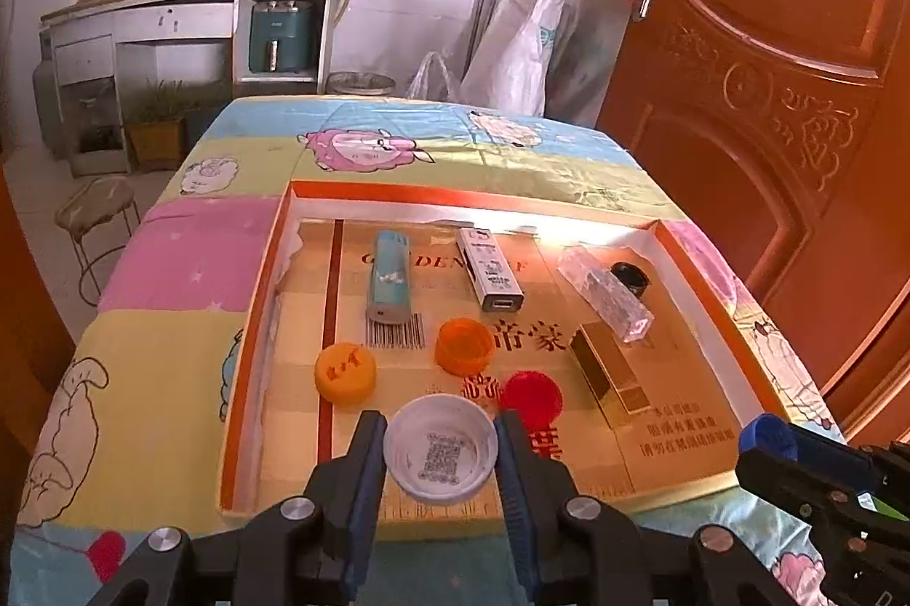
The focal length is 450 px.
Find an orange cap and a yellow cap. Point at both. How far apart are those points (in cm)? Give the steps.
Orange cap: pixel (463, 345), depth ≈ 22.7 cm
Yellow cap: pixel (346, 373), depth ≈ 20.2 cm
Gap across the image ≈ 5.6 cm
Depth gap = 22.7 - 20.2 = 2.5 cm
Distance = √(gap across the image² + depth gap²) = √(5.6² + 2.5²) = 6.1 cm
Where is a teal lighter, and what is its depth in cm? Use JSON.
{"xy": [389, 277], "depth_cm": 25.1}
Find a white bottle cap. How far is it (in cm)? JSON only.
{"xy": [440, 457], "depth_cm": 11.8}
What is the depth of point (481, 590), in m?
0.154
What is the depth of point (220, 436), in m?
0.182
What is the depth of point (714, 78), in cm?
62.6
